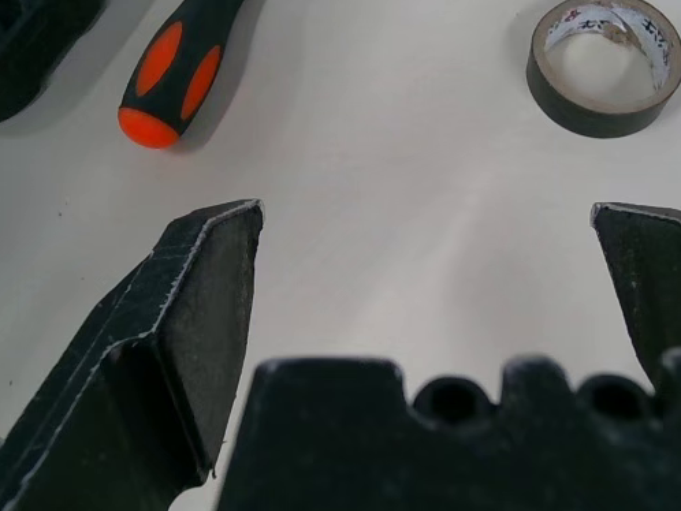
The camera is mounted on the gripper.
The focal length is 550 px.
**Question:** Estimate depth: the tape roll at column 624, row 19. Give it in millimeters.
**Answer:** Roughly 193 millimeters.

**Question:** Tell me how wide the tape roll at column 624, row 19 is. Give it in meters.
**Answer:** Roughly 0.052 meters.

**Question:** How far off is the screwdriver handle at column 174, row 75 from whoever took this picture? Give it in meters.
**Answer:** Roughly 0.197 meters.

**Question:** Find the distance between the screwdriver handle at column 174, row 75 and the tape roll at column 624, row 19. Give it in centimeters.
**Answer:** Roughly 16.3 centimeters.

